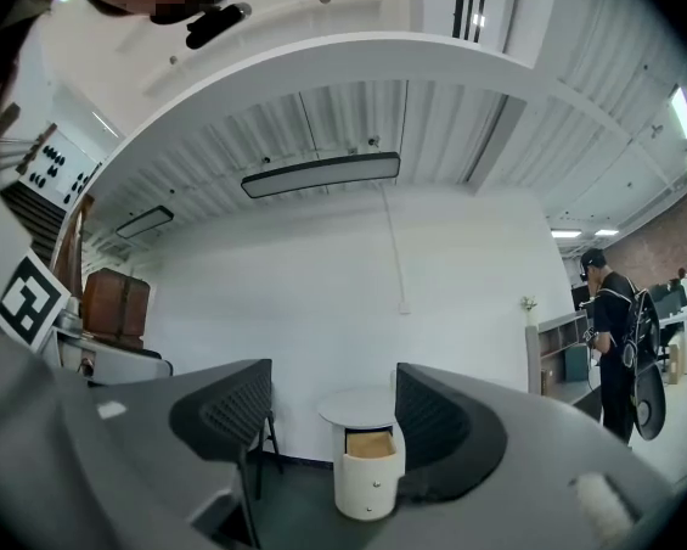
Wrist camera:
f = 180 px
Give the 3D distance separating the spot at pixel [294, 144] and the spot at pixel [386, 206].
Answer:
~3.2 feet
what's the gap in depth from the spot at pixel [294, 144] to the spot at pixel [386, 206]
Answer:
My estimate is 1.5 feet.
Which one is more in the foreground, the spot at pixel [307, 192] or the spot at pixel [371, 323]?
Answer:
Looks like the spot at pixel [371, 323].
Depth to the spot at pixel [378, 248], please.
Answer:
That's 5.1 feet.
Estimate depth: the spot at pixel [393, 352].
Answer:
Roughly 4.2 feet.
